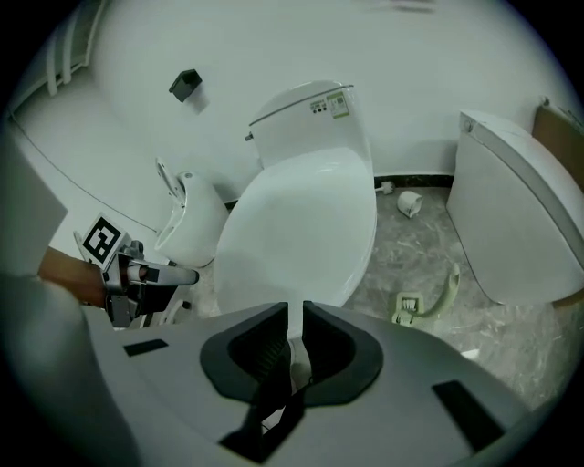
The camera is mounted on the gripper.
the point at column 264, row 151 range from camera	46.9 centimetres
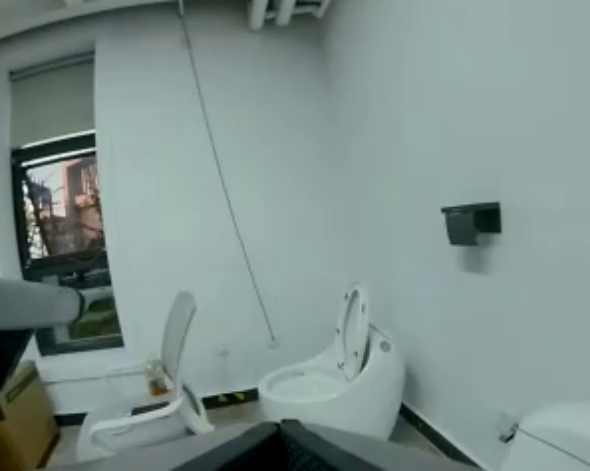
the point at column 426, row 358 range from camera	126.0 centimetres
